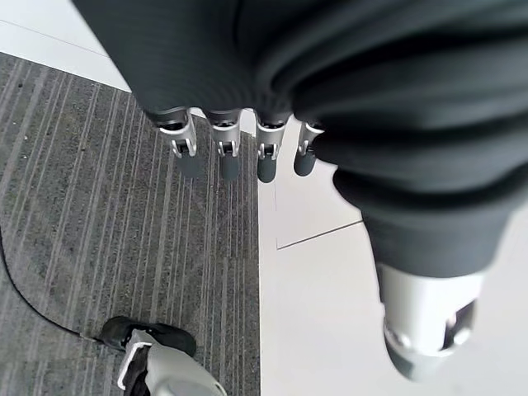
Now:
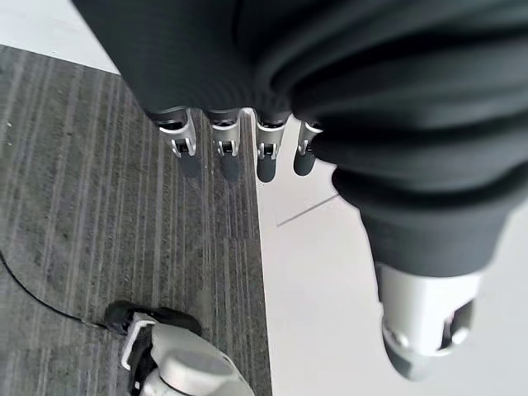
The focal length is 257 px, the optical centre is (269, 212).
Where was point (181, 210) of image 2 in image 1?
[184, 228]
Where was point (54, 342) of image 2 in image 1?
[52, 355]
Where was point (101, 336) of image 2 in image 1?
[98, 350]
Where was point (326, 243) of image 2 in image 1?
[323, 270]
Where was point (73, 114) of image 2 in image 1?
[87, 130]
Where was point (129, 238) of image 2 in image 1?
[132, 253]
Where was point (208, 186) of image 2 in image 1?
[212, 205]
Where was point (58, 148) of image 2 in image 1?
[71, 163]
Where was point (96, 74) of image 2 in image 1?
[113, 93]
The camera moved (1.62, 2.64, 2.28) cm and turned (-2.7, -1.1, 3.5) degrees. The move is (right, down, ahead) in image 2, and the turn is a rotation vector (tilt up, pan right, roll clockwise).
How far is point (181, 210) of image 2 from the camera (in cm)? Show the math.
Same point in image 1: (184, 228)
Lens distortion: small
Corrected for the turn = (184, 228) rotated by (2.7, 1.1, -3.5) degrees = (190, 221)
Disparity in y = 221 - 210 = 11 px
Pixels from centre = 221 - 212 = 9 px
Depth = (focal length · move down - pixels from centre · move ahead) / disparity = (257 · 2.64 - 9 · 2.28) / 11 = (678.48 - 20.52) / 11 = 657.96 / 11 = 59.8 cm
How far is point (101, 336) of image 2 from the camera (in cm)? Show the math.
Same point in image 1: (98, 350)
Lens distortion: small
Corrected for the turn = (98, 350) rotated by (2.7, 1.1, -3.5) degrees = (117, 343)
Disparity in x = 117 - 101 = 16 px
Pixels from centre = 117 - 269 = -152 px
Depth = (focal length · move right - pixels from centre · move ahead) / disparity = (257 · 1.62 - (-152) · 2.28) / 16 = (416.34 - (-346.56)) / 16 = 762.9 / 16 = 47.7 cm
